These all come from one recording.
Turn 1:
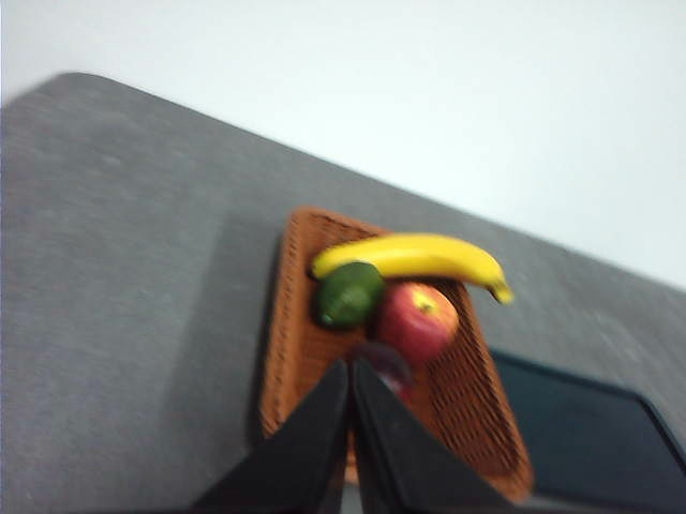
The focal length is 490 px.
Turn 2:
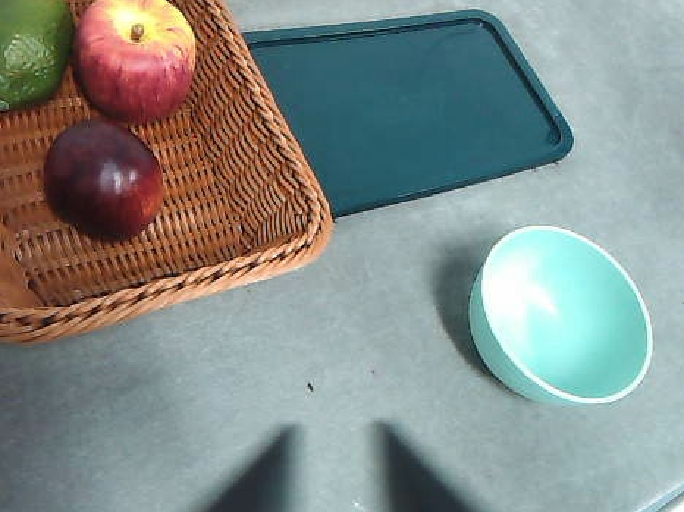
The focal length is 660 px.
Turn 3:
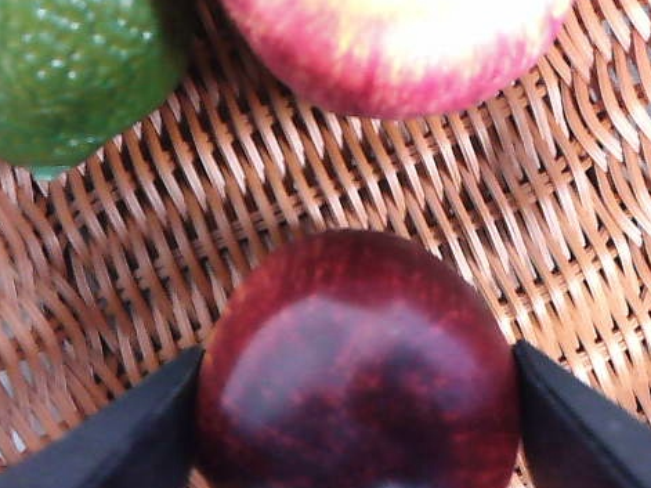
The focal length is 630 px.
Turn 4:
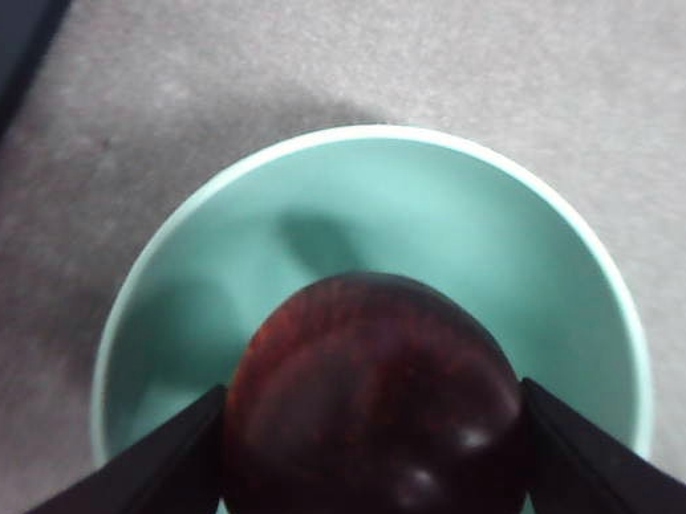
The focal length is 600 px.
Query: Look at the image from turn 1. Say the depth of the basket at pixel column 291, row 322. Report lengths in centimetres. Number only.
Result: 36.5
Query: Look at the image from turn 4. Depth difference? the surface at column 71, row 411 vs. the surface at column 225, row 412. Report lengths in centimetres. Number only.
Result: 7.8
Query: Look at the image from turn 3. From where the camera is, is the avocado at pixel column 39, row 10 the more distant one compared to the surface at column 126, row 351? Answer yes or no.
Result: No.
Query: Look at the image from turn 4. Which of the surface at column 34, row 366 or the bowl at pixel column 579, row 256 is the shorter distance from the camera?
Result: bowl at pixel column 579, row 256
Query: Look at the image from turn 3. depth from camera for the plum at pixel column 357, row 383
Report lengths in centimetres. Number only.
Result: 9.7
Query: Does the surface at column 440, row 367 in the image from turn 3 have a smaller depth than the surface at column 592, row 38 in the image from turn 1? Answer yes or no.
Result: Yes.
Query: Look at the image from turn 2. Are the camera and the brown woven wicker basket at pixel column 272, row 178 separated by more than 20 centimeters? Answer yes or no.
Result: Yes.
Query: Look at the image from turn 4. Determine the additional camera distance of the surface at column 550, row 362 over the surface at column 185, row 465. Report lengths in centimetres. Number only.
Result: 6.7
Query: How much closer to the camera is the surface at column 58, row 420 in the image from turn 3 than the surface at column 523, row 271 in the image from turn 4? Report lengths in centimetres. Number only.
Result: 2.2
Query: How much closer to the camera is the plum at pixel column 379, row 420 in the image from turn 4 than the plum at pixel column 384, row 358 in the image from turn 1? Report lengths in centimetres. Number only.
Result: 27.3
